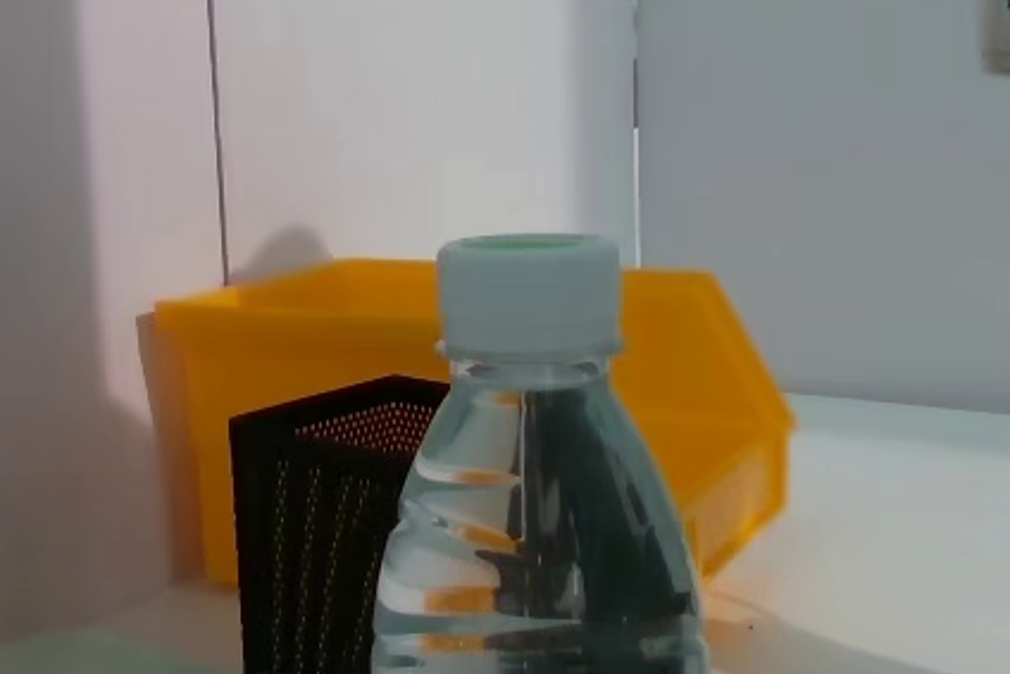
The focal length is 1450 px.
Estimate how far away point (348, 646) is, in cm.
40.0
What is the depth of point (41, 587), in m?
0.546
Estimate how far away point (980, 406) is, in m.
0.873
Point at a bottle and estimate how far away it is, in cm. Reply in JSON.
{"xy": [539, 653], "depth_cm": 23.3}
